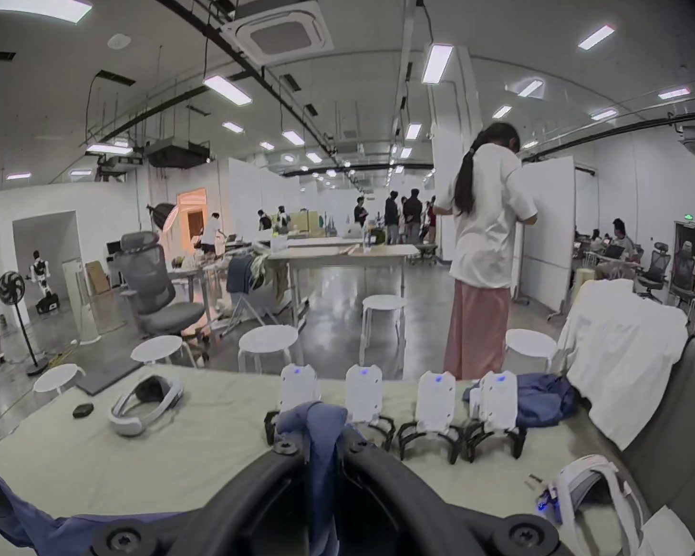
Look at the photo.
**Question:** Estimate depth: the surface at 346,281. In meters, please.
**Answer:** 4.62 m.

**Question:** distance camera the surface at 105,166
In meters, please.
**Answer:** 4.85 m.

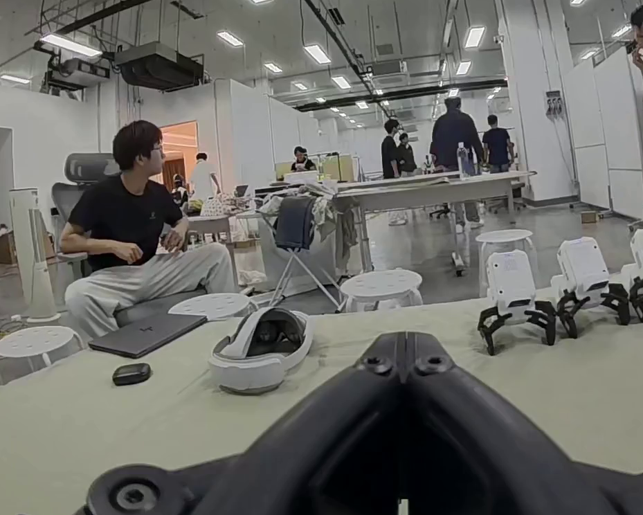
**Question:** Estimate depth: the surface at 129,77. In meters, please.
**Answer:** 6.42 m.

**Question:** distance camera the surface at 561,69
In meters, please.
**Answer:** 4.74 m.

